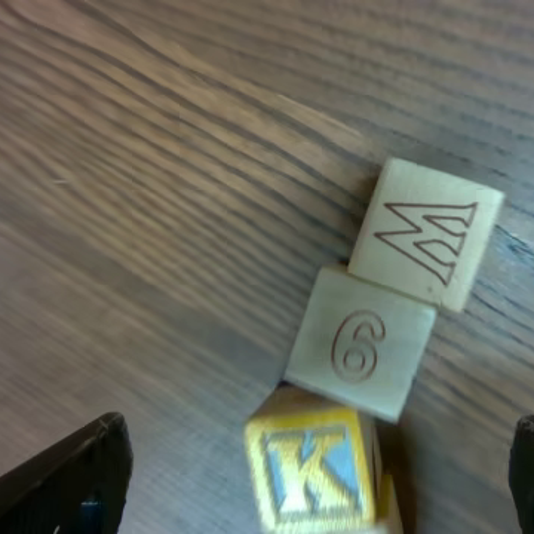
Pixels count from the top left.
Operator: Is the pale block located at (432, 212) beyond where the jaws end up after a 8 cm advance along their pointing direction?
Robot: nope
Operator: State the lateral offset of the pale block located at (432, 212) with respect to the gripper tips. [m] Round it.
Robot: right: 0.03 m
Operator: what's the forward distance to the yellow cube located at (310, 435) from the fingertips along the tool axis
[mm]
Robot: about 19 mm
